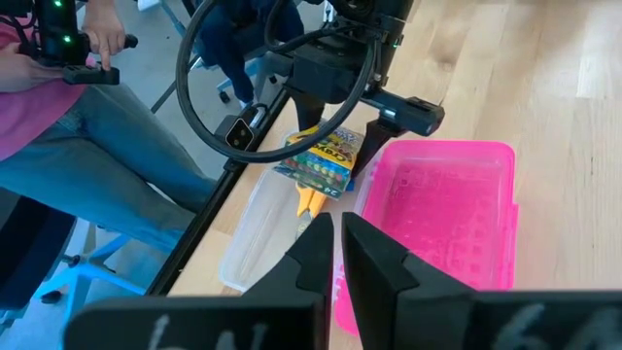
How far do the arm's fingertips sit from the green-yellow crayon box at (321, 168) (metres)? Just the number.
0.195
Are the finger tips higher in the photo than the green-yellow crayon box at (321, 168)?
no
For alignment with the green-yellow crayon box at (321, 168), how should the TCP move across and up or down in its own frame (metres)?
0.001 to the right; 0.046 down
